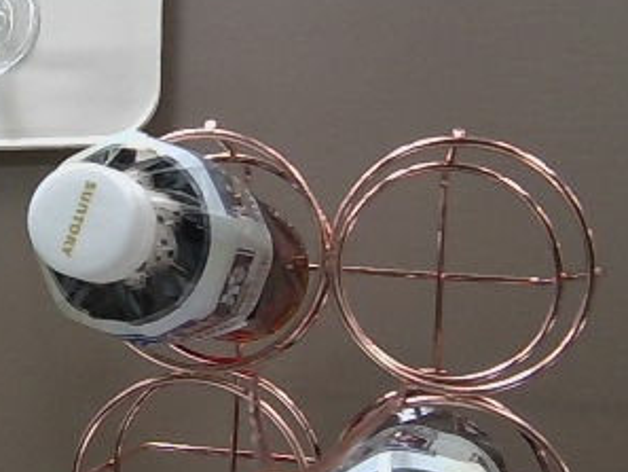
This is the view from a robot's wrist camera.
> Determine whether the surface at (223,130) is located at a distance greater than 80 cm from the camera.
no
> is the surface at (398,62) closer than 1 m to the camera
yes
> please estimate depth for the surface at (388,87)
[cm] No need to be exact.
Maybe 57 cm.
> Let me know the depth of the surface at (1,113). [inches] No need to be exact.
22 in from the camera.
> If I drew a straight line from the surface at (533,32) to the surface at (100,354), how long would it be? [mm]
My estimate is 303 mm.
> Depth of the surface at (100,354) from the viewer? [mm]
About 544 mm.
